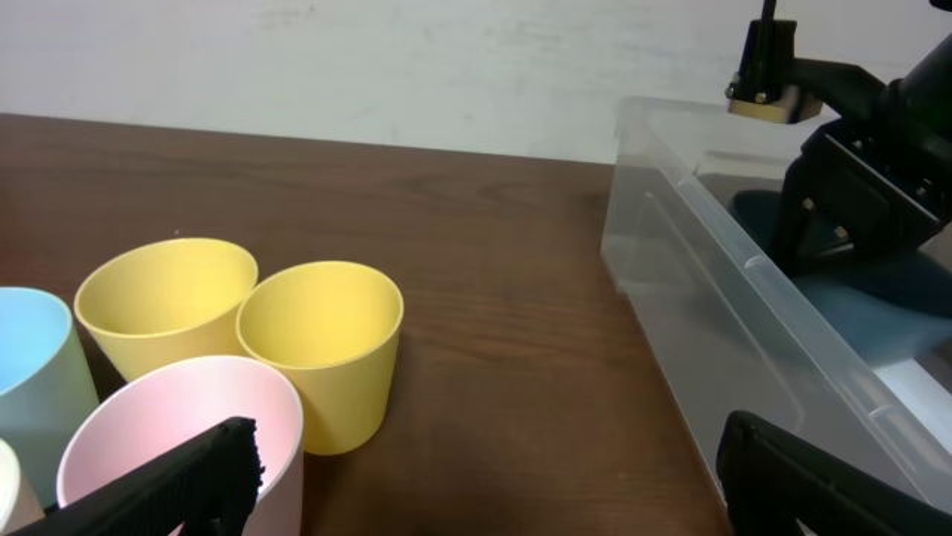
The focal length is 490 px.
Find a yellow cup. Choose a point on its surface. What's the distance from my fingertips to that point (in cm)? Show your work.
Where the fingertips would meet: pixel (474, 440), depth ≈ 9.5 cm
Yellow cup: pixel (322, 313), depth ≈ 27.4 cm
Ahead = object depth - fingertip depth = 27.4 - 9.5 = 17.9 cm
Right of the fingertips ≈ -8.9 cm
Down from the fingertips ≈ -0.9 cm
Total distance = sqrt(ahead^2 + right^2 + down^2) = sqrt(17.9^2 + (-8.9)^2 + (-0.9)^2) = 20.0 cm
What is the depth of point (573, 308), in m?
0.385
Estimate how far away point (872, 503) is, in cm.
5.8
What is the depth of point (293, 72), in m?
0.548
